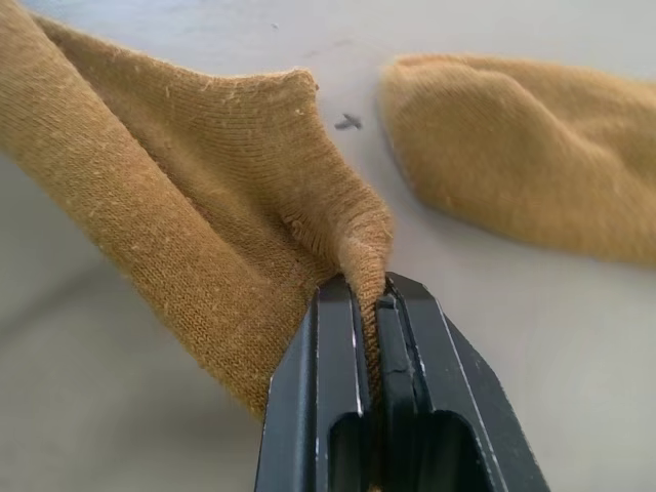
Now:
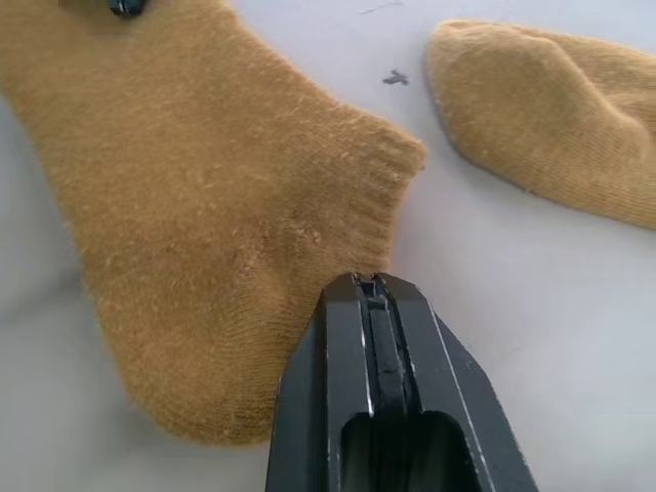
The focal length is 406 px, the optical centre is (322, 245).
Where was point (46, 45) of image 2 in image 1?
out of view
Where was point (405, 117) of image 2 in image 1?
[361, 166]
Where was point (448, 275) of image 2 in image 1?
hidden
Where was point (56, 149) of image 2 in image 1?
out of view
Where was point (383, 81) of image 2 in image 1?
[335, 126]
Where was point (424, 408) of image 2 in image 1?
on the gripper
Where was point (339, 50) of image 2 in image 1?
hidden
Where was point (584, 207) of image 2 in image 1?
[561, 247]
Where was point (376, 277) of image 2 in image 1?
on the gripper
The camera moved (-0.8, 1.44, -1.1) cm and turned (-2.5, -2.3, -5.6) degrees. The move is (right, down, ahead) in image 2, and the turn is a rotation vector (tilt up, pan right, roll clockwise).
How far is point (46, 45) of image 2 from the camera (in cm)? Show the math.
Match in image 1: out of view, so can't triangulate
Depth by eye ≈ 12.4 cm
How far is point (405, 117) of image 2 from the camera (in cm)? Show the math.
Match in image 1: (361, 166)
Lens distortion: small
Corrected for the turn = (361, 166) rotated by (2.5, 2.3, 5.6) degrees = (386, 152)
Disparity in y = 152 − 117 = 35 px
Pixels from centre = 152 − 245 = -93 px
Depth = (focal length × move down − pixels from centre × move ahead) ÷ disparity = (406 × 1.44 − (-93) × (-1.1)) ÷ 35 = (584.64 − 102.3) ÷ 35 = 482.34 ÷ 35 = 13.8 cm
